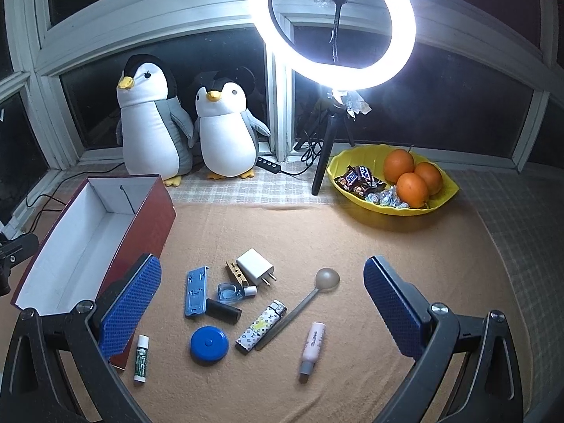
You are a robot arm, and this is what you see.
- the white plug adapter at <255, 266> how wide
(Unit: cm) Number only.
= 3.9
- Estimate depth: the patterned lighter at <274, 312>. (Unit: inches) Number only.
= 11.4
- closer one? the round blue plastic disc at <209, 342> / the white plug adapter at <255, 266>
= round blue plastic disc
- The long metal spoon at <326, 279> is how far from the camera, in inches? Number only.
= 12.9
